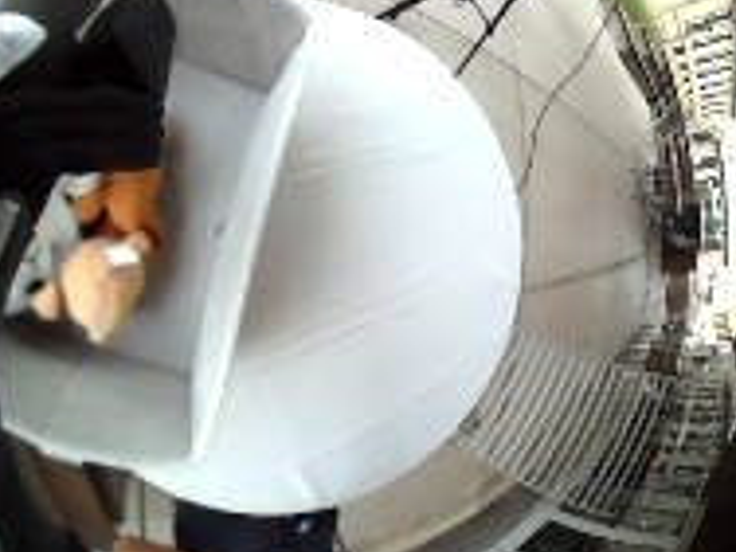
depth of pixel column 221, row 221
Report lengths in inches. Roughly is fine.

approximately 12 in

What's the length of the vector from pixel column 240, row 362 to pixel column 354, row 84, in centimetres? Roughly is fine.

approximately 41 cm

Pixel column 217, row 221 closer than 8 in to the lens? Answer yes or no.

no

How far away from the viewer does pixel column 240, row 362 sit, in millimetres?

approximately 343 mm

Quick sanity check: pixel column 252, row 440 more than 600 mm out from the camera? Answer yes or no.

no

